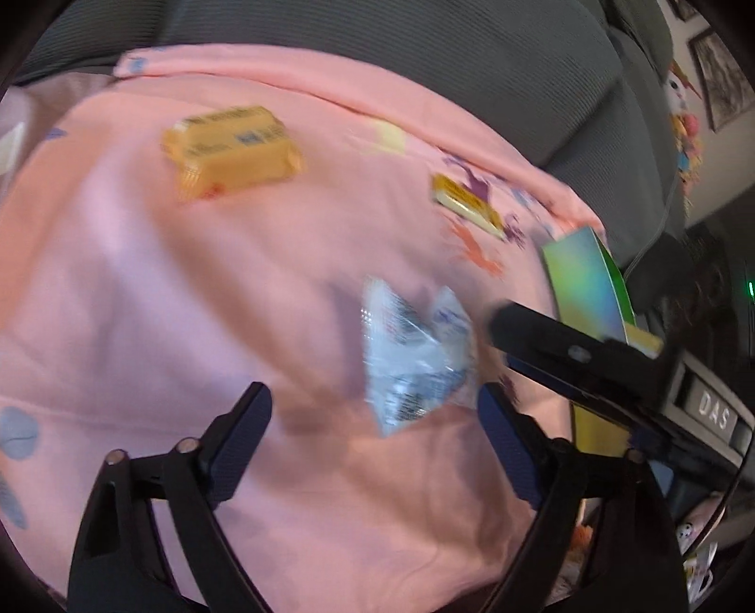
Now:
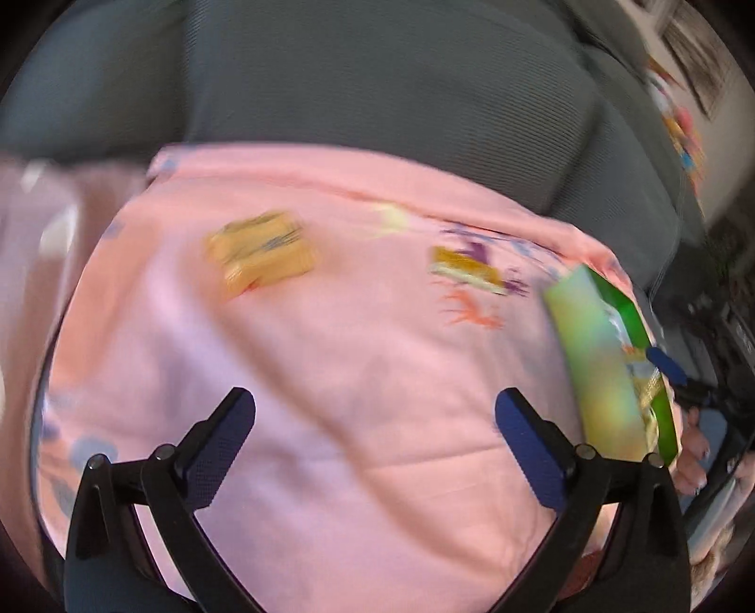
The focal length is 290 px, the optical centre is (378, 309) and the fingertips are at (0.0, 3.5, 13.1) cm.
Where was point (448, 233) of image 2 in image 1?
[450, 163]
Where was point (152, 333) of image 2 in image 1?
[82, 256]
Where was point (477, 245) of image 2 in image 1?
[479, 183]
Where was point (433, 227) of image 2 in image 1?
[435, 154]
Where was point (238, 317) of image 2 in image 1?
[194, 234]
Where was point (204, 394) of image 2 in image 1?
[141, 339]
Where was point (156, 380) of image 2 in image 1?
[84, 323]
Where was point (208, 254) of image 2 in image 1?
[165, 149]
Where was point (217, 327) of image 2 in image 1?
[165, 248]
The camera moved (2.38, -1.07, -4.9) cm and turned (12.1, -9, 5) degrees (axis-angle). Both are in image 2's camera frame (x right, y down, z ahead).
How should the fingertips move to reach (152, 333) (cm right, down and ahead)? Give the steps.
Match in image 1: (82, 256)
Lens distortion: too large to triangulate
Depth ≈ 16.5 cm
Right of the camera ≈ -16.6 cm
Down from the camera ≈ 1.8 cm
From the fingertips = (right, down, depth) − fingertips = (-16.6, 1.8, 16.5) − (0.0, 3.5, 13.1) = (-16.6, -1.7, 3.4) cm
Would closing now pinch that exact spot? no
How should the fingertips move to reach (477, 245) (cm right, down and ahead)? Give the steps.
Match in image 1: (479, 183)
Lens distortion: too large to triangulate
Depth ≈ 33.8 cm
Right of the camera ≈ 12.3 cm
Down from the camera ≈ -7.9 cm
From the fingertips = (right, down, depth) − fingertips = (12.3, -7.9, 33.8) − (0.0, 3.5, 13.1) = (12.3, -11.4, 20.7) cm
Would closing now pinch that exact spot? no
